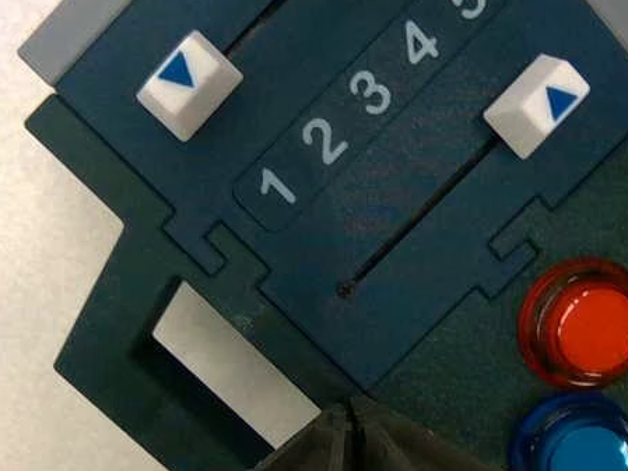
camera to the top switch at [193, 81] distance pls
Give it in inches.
4.8
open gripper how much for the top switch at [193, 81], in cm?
1.9
